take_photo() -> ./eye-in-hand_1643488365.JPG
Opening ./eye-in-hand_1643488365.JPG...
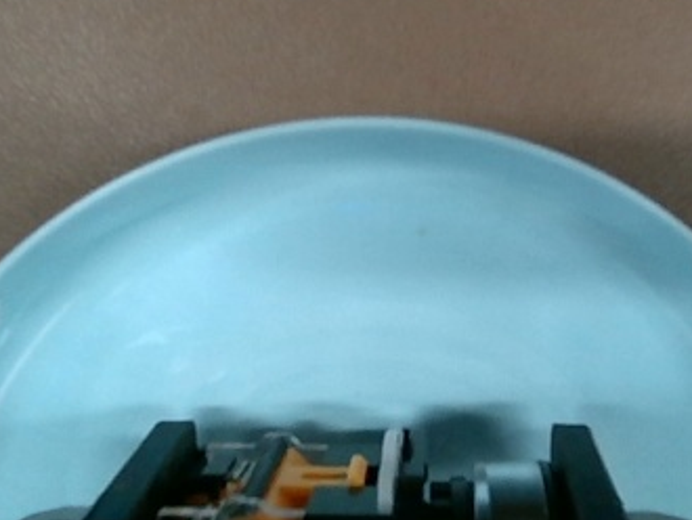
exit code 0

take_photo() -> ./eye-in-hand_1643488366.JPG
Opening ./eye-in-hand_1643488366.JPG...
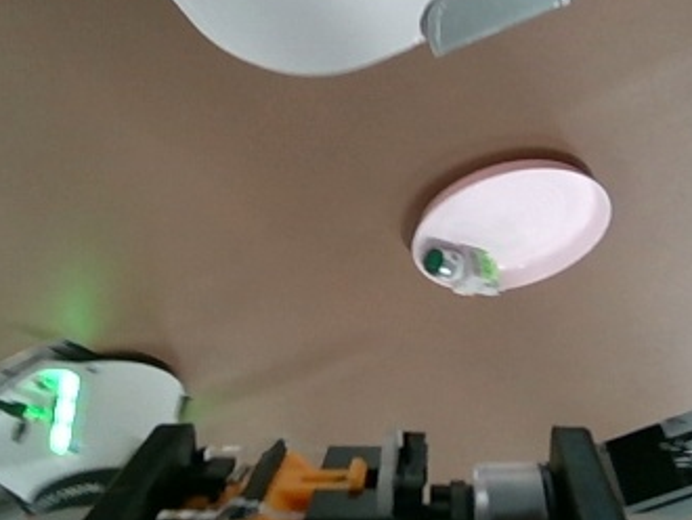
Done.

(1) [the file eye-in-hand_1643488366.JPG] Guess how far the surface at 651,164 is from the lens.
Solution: Approximately 708 mm.
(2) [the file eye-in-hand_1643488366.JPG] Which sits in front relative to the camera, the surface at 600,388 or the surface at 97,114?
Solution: The surface at 97,114.
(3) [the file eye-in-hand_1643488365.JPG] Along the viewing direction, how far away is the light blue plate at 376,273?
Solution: Approximately 159 mm.
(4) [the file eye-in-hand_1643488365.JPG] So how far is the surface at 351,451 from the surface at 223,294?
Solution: Approximately 38 mm.
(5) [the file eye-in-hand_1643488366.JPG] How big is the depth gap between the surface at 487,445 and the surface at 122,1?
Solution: Approximately 719 mm.
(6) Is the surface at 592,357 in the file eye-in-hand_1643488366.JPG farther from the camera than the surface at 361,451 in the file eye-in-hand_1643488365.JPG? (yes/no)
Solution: Yes.
